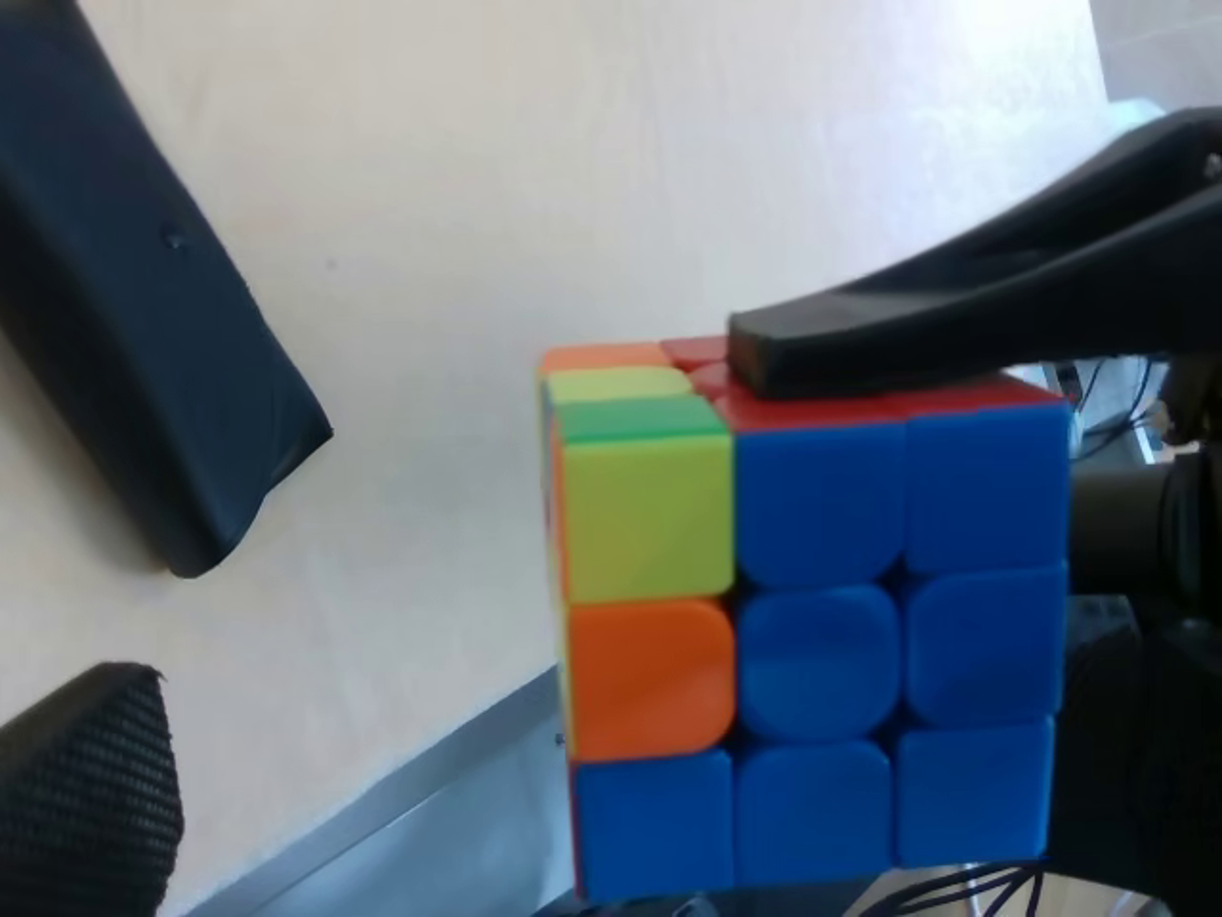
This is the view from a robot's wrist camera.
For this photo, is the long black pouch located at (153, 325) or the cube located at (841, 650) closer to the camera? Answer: the cube
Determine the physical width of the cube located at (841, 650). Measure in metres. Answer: ~0.018 m
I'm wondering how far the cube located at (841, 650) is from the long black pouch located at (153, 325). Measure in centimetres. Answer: ~26.9 cm
